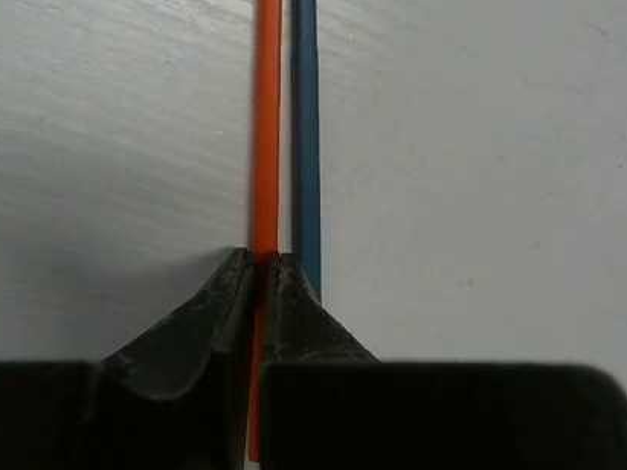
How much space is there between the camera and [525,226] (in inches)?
6.82

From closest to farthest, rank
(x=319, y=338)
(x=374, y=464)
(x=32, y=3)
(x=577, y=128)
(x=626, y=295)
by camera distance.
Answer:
(x=374, y=464)
(x=319, y=338)
(x=32, y=3)
(x=577, y=128)
(x=626, y=295)

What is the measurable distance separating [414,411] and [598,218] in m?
0.168

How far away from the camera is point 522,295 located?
17.9 centimetres

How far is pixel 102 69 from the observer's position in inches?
5.06

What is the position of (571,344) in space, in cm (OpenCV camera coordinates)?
(7.9, 3.3, 19.0)

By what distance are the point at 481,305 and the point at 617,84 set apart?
0.242 feet

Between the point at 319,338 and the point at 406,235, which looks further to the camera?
the point at 406,235

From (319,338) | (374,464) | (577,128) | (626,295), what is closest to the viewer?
(374,464)

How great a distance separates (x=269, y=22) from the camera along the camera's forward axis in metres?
0.135

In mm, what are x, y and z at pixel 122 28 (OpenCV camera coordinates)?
(-42, -46, 128)

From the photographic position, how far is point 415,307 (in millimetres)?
169

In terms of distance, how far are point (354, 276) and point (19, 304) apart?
83 mm

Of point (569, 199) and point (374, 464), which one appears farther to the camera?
point (569, 199)

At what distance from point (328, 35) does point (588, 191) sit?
0.091m

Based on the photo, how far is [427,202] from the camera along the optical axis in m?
0.162

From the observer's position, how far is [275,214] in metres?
0.148

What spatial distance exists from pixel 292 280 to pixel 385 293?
5.1 cm

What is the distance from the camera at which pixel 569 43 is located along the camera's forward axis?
16.3 centimetres

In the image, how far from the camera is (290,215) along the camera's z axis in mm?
151

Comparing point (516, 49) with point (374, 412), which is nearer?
point (374, 412)

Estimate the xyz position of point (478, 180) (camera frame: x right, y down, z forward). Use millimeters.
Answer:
(45, -15, 165)

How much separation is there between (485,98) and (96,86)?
9.9cm
